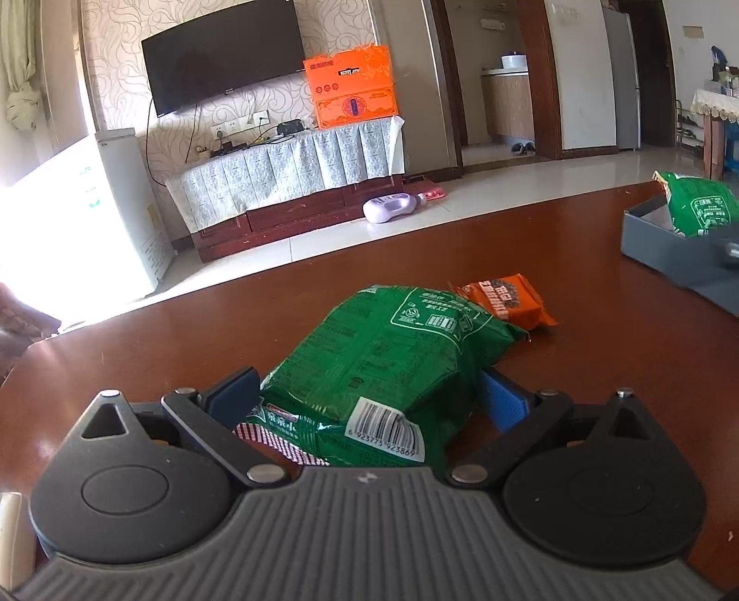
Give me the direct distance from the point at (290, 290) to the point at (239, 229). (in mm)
1589 mm
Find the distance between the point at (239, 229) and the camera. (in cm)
174.4 cm
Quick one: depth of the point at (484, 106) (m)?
3.331 m
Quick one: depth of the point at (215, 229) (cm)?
170.8 cm
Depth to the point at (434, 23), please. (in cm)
172.7 cm
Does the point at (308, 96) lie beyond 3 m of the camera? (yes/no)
no
